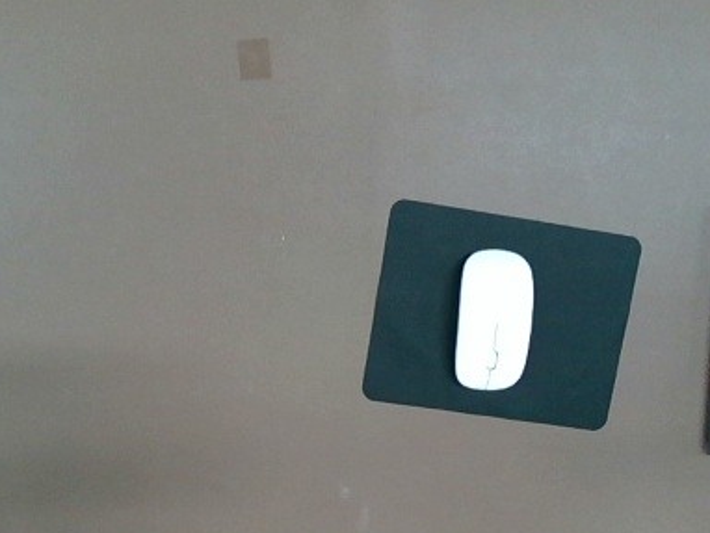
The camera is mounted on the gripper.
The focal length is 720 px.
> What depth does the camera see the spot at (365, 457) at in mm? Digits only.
582
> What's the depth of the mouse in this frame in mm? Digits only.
573
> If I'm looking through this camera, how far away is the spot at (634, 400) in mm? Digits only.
599
